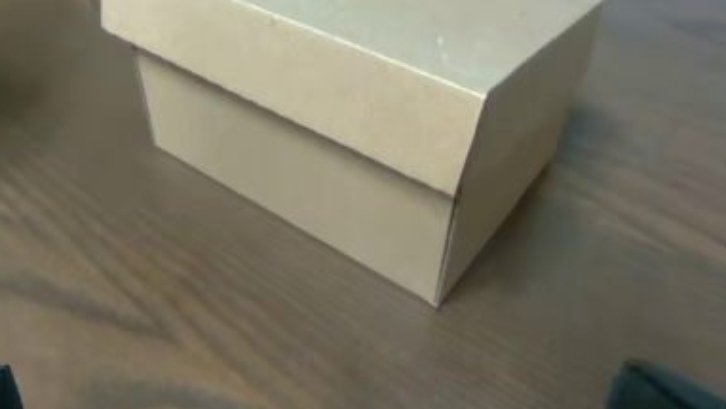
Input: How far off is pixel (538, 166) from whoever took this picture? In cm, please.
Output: Roughly 34.2 cm
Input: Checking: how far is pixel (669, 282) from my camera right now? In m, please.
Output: Roughly 0.306 m
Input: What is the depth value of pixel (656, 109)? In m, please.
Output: Roughly 0.407 m
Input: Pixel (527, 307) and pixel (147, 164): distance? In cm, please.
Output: Roughly 21.8 cm
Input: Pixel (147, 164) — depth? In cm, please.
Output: Roughly 34.6 cm
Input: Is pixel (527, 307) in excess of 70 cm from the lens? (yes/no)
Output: No
